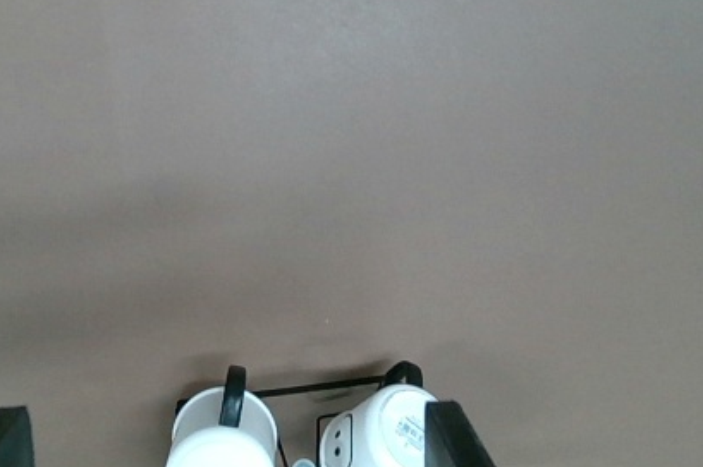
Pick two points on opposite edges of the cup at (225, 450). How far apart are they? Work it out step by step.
Actual size: about 8.0 cm
Endpoints: (170, 448), (273, 452)
Size in the image = sqrt((273 - 170)^2 + (452 - 448)^2) = 103 px
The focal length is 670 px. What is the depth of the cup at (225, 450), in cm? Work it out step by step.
Depth = focal length * actual size / size in the image = 670 * 8.0 / 103 = 52.0 cm
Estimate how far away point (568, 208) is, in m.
0.65
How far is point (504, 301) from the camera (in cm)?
66.3
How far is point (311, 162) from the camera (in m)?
0.64
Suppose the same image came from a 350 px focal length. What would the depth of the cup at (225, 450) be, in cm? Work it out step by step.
Depth = focal length * actual size / size in the image = 350 * 8.0 / 103 = 27.2 cm
